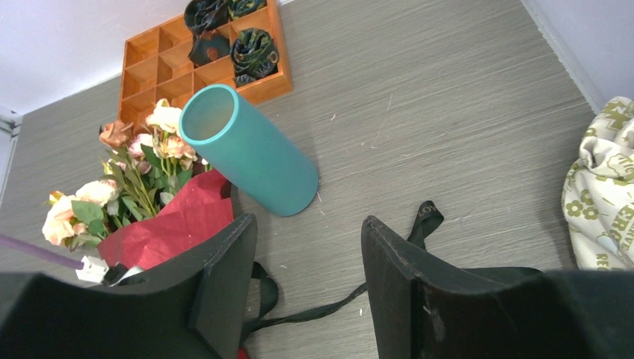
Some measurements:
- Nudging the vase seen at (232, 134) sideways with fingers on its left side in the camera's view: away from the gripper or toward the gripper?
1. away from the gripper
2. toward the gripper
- 2
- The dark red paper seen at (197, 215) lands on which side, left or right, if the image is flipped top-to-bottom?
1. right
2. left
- 2
